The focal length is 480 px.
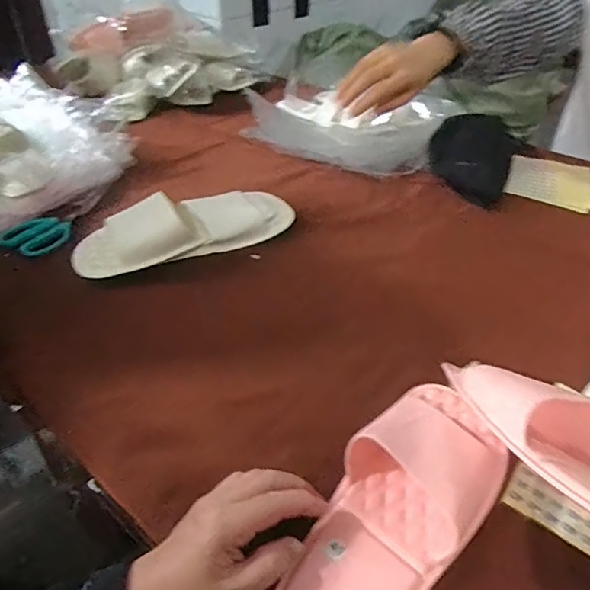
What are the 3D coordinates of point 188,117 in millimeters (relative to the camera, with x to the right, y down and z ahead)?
(-246, -410, 1113)

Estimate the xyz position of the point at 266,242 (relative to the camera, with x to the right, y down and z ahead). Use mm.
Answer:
(-41, -76, 692)

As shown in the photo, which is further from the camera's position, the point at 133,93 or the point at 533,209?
the point at 133,93

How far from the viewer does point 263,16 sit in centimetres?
189.9

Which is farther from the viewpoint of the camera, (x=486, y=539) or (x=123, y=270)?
(x=123, y=270)

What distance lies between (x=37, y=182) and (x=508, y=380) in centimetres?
76.1

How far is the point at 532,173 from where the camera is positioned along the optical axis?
0.828 meters

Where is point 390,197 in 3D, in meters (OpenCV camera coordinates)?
(0.158, -0.160, 0.792)

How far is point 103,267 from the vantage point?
1.998 feet

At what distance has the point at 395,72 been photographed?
25.31 inches

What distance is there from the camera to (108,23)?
3.370 ft

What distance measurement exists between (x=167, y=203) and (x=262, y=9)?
156.5 centimetres

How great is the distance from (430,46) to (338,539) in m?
0.612

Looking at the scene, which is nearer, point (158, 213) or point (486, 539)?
point (486, 539)

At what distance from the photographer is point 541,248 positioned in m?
0.686

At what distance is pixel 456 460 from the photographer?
36.3 cm

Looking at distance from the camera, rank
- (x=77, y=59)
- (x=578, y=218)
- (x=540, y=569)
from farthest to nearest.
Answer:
(x=77, y=59) > (x=578, y=218) > (x=540, y=569)

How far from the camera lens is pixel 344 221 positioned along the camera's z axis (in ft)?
2.451

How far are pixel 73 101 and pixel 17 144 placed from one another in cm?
13.6

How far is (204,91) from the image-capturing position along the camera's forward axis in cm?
113.4

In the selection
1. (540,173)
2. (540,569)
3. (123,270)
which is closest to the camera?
(540,569)

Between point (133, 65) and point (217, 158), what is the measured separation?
0.373 meters

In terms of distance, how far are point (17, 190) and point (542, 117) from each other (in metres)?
1.903
